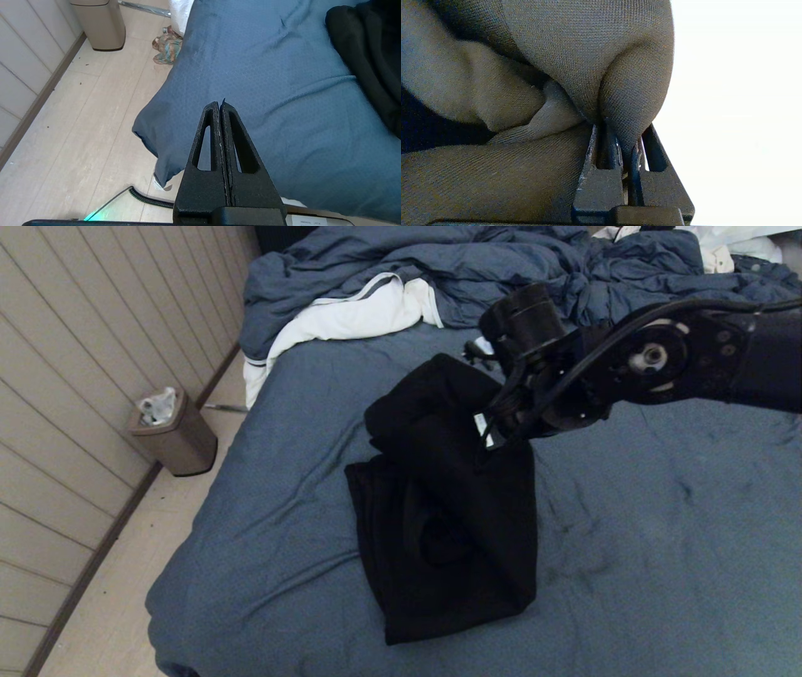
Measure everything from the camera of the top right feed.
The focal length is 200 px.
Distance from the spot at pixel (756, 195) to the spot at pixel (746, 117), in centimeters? approximately 12.2 centimeters
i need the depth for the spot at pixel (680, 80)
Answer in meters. approximately 0.265 meters
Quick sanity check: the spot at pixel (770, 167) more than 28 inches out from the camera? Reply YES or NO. NO
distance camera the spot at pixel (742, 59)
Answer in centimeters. approximately 28.2 centimeters
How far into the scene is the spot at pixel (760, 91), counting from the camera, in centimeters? approximately 29.1 centimeters
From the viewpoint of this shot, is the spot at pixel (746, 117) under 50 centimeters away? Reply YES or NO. YES
